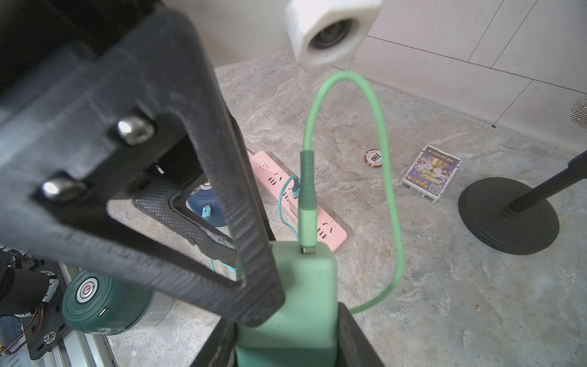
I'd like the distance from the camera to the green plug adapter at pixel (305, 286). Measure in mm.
That's 80mm.
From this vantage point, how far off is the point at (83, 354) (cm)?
Close to 32cm.
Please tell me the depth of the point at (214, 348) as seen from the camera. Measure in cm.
7cm.
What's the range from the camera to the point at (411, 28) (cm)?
The camera is 40cm from the point at (411, 28).
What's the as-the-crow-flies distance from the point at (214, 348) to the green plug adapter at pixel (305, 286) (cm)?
It's about 4cm.
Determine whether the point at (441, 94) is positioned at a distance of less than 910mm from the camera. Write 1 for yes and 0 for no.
1
